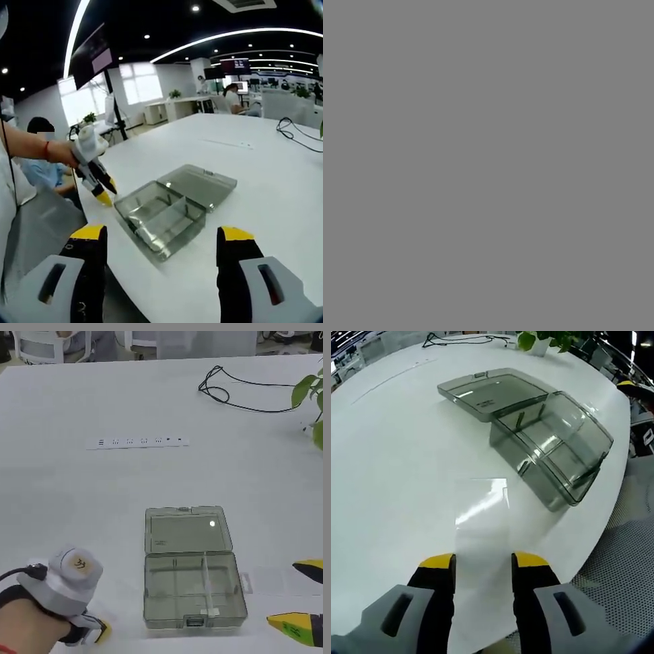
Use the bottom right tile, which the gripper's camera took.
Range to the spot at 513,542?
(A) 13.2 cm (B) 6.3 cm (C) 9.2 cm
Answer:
A
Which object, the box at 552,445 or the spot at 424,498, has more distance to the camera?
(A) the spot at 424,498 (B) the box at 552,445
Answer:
B
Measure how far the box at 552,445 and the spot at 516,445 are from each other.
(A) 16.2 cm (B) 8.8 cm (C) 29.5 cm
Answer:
B
